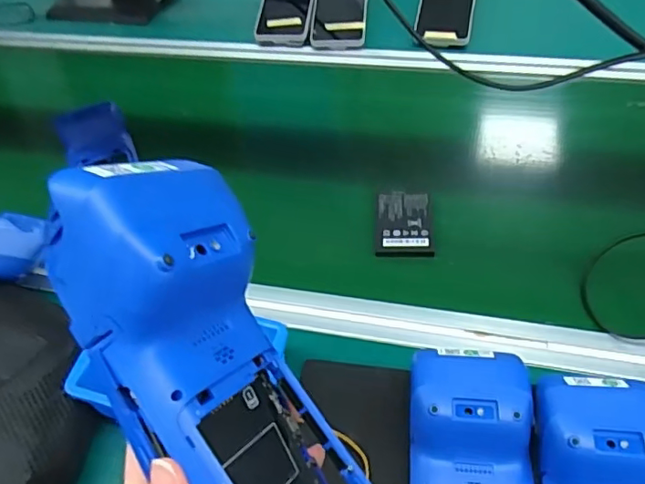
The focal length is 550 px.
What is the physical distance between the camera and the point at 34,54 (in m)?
1.11

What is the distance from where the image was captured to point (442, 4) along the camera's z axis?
31.16 inches

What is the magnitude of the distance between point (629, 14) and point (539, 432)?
2.762 ft

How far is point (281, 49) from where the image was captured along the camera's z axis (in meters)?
0.80

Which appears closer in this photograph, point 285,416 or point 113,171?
point 113,171

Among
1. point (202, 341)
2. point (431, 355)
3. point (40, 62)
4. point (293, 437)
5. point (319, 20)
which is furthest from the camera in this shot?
point (40, 62)

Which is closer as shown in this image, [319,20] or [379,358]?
[379,358]

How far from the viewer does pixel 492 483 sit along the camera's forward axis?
0.36 metres

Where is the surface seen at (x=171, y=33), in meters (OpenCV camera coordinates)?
(-0.246, -0.341, 0.889)

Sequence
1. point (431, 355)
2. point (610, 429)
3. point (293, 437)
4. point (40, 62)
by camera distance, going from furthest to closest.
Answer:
point (40, 62)
point (431, 355)
point (610, 429)
point (293, 437)

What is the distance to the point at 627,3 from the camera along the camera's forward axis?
0.91 metres

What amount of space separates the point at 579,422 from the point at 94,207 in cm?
31.4

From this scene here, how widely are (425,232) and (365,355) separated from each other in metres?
0.14

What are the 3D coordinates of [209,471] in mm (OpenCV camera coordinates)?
(-42, 85, 206)

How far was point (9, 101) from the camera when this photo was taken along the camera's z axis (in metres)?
1.20

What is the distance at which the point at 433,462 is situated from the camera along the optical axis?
1.217ft

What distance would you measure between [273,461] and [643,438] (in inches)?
9.44

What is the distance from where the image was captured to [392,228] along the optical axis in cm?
55.2

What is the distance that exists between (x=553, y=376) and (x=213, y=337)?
10.12 inches

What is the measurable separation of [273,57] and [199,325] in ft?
2.08

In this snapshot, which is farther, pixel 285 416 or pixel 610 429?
pixel 610 429

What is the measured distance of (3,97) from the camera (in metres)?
1.18

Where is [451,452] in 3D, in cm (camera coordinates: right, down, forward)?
(8.6, 14.1, 36.8)
